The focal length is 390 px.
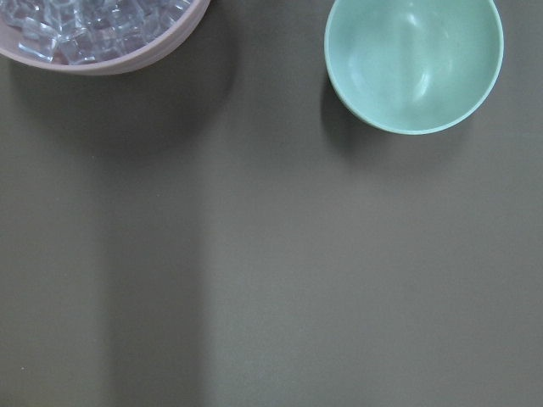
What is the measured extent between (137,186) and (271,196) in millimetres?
122

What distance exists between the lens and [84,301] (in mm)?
356

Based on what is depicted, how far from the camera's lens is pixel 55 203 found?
35.2 centimetres

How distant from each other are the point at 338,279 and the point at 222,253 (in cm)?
10.9

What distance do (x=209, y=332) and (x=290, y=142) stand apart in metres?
0.19

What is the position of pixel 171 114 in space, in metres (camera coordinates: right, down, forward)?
(-0.090, -0.079, 0.352)

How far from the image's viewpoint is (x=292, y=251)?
0.36 meters

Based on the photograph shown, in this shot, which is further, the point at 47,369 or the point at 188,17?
the point at 47,369

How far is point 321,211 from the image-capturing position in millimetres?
357

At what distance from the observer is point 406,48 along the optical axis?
0.35 m

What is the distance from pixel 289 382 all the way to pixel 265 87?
0.27 metres

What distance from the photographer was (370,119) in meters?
0.30

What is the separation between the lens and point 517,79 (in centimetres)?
35.6

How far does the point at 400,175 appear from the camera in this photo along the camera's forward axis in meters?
0.36

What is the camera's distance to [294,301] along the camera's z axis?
35.9cm

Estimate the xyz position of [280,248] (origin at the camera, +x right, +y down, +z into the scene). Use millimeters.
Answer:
(7, 42, 357)

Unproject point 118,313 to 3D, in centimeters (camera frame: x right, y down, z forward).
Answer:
(-14.0, 10.1, 35.7)

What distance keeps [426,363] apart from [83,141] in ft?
1.22

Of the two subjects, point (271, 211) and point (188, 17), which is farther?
point (271, 211)

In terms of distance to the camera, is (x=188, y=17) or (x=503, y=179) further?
(x=503, y=179)

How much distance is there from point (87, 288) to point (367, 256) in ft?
0.84
